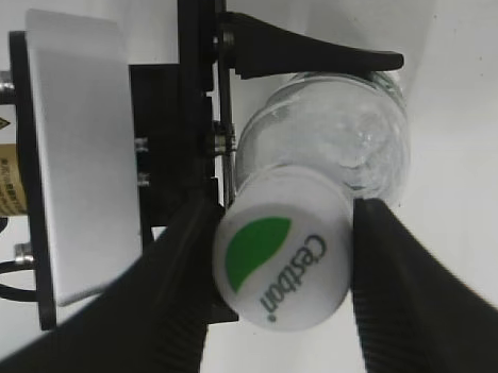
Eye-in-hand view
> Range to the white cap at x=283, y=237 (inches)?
It's about 4.4 in away.
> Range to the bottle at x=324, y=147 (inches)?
It's about 7.3 in away.
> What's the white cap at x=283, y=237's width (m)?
The white cap at x=283, y=237: about 0.030 m.
